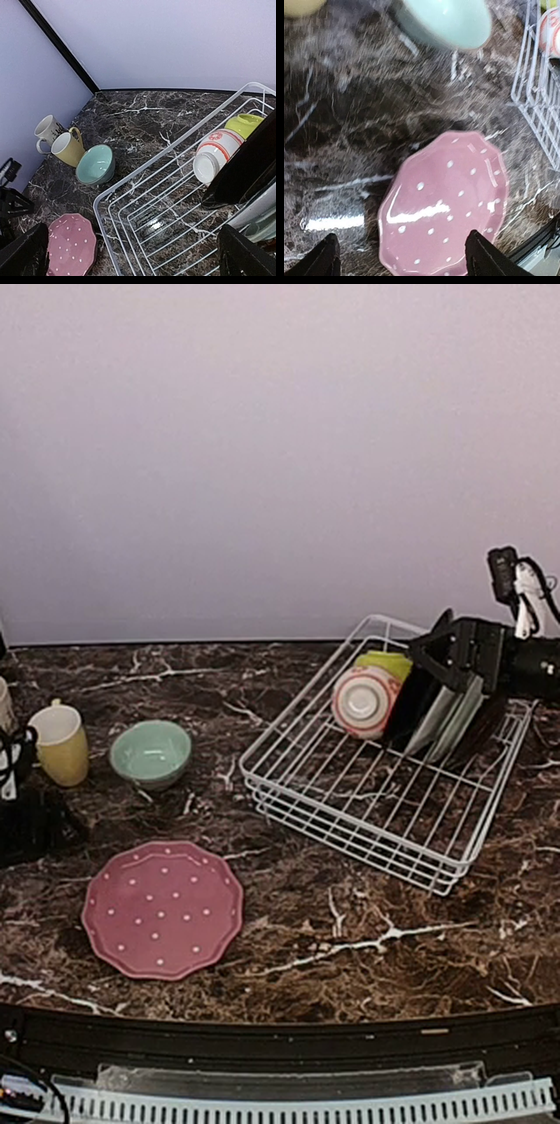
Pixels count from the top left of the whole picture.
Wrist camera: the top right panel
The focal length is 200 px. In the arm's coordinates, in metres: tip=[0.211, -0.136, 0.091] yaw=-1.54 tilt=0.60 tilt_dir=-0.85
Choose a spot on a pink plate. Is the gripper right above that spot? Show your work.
Pink plate: pixel (443, 201)
Where the gripper would land: (355, 193)
Gap right in the picture ≈ 0.094 m
Gap up in the picture ≈ -0.023 m
Picture right, in the arm's axes = (cos(yaw), sin(yaw)) = (cos(-1.54), sin(-1.54)) = (0.031, -1.000)
Picture up, in the arm's axes = (-sin(yaw), cos(yaw)) = (1.000, 0.031)
Move = gap right × picture right + gap up × picture up = 0.094 × (0.031, -1.000) + (-0.023) × (1.000, 0.031) = (-0.020, -0.095) m
Goal = tip + move = (0.211, -0.136) + (-0.020, -0.095) = (0.191, -0.231) m
Distance to move = √((-0.020)² + (-0.095)²) = 0.097 m
Lined up (within 0.02 m)? 0.097 ≥ 0.02, so no
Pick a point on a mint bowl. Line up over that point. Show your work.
Mint bowl: pixel (447, 23)
Where the gripper would land: (355, 193)
Gap right in the picture ≈ 0.096 m
Gap up in the picture ≈ 0.175 m
Picture right, in the arm's axes = (cos(yaw), sin(yaw)) = (cos(-1.54), sin(-1.54)) = (0.031, -1.000)
Picture up, in the arm's axes = (-sin(yaw), cos(yaw)) = (1.000, 0.031)
Move = gap right × picture right + gap up × picture up = 0.096 × (0.031, -1.000) + 0.175 × (1.000, 0.031) = (0.178, -0.091) m
Goal = tip + move = (0.211, -0.136) + (0.178, -0.091) = (0.389, -0.227) m
Distance to move = √(0.178² + (-0.091)²) = 0.200 m
Lined up before the move (within 0.02 m)? 0.200 ≥ 0.02, so no
